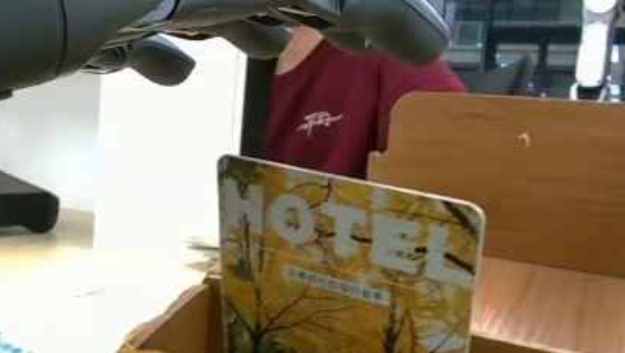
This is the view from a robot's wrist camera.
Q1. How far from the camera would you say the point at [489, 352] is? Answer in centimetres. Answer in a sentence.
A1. The z-distance from the camera to the point at [489, 352] is 13.3 cm.

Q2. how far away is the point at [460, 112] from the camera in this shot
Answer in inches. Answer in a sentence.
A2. In this image, the depth of the point at [460, 112] is roughly 10.1 in.

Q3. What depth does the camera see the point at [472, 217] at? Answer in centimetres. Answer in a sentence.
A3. Looking through the camera, the point at [472, 217] is about 11.1 cm away.

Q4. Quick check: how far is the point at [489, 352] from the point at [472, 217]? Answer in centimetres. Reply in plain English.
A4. Straight-line distance, the point at [489, 352] to the point at [472, 217]: 3.6 cm.

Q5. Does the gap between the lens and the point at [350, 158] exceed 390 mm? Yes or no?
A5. yes

